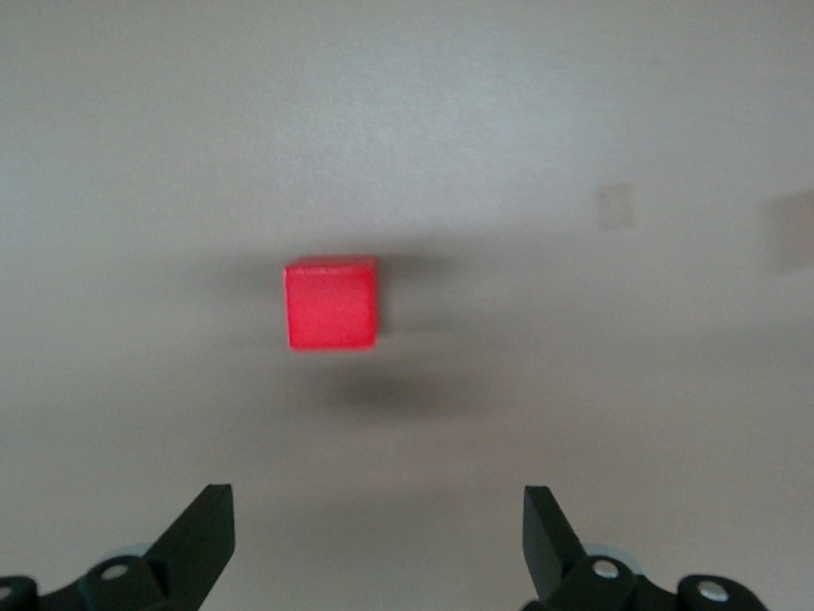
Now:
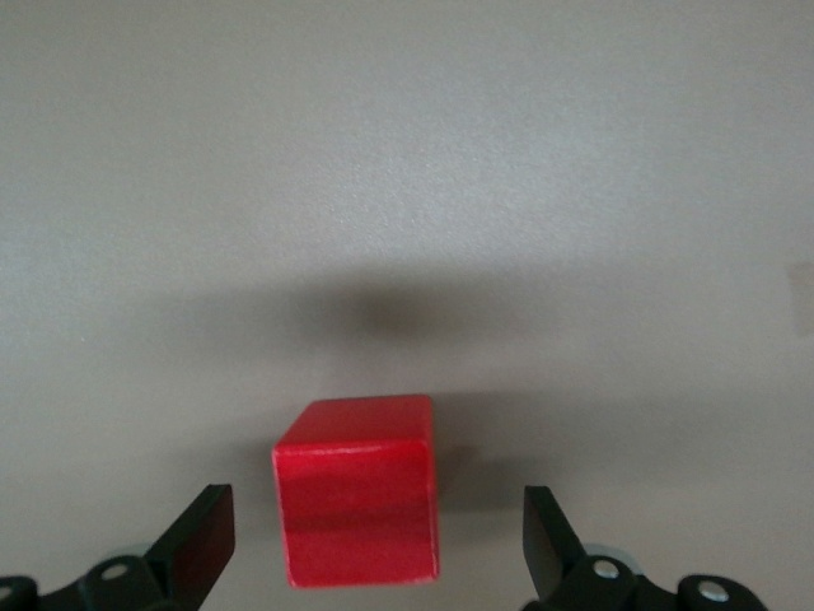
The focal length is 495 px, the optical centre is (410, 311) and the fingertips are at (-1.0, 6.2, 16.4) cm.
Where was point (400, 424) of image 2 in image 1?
[357, 263]
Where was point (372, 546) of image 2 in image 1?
[338, 324]
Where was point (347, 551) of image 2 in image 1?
[324, 326]
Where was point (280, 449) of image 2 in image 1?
[287, 269]
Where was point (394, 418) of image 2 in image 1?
[355, 261]
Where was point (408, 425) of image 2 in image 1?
[362, 263]
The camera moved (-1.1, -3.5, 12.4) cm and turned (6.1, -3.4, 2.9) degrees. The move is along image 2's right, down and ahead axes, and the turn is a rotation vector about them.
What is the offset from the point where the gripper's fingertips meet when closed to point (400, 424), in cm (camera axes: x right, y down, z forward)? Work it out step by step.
In image 1: (357, 263)
Lens distortion: small
With the camera's turn undone = (357, 263) rotated by (-6.1, 3.4, -2.9) degrees = (386, 318)
Disparity in y = 318 − 424 = -106 px
Pixels from centre = 318 − 311 = 7 px
Depth = (focal length × move down − pixels from centre × move ahead) ÷ disparity = (495 × (-3.5) − 7 × 12.4) ÷ (-106) = (-1732.5 − 86.8) ÷ (-106) = -1819.3 ÷ (-106) = 17.2 cm
Right of the camera = (x − centre x) × depth ÷ focal length = (400 − 410) × 17.2 ÷ 495 = -0.3 cm
Down from the camera = (y − centre y) × depth ÷ focal length = (424 − 311) × 17.2 ÷ 495 = 3.9 cm
Offset = (right, down, depth) − fingertips = (-0.3, 3.9, 17.2) − (-1.0, 6.2, 16.4) = (0.7, -2.3, 0.8) cm
If I closed now, would that point be between the fingertips? no
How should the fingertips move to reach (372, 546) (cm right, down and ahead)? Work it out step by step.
In image 1: (338, 324)
Lens distortion: small
With the camera's turn undone = (338, 324) rotated by (-6.1, 3.4, -2.9) degrees = (369, 380)
Disparity in y = 380 − 546 = -166 px
Pixels from centre = 380 − 311 = 69 px
Depth = (focal length × move down − pixels from centre × move ahead) ÷ disparity = (495 × (-3.5) − 69 × 12.4) ÷ (-166) = (-1732.5 − 855.6) ÷ (-166) = -2588.1 ÷ (-166) = 15.6 cm
Right of the camera = (x − centre x) × depth ÷ focal length = (372 − 410) × 15.6 ÷ 495 = -1.2 cm
Down from the camera = (y − centre y) × depth ÷ focal length = (546 − 311) × 15.6 ÷ 495 = 7.4 cm
Offset = (right, down, depth) − fingertips = (-1.2, 7.4, 15.6) − (-1.0, 6.2, 16.4) = (-0.2, 1.2, -0.8) cm
If I closed now, would that point be between the fingertips? maybe
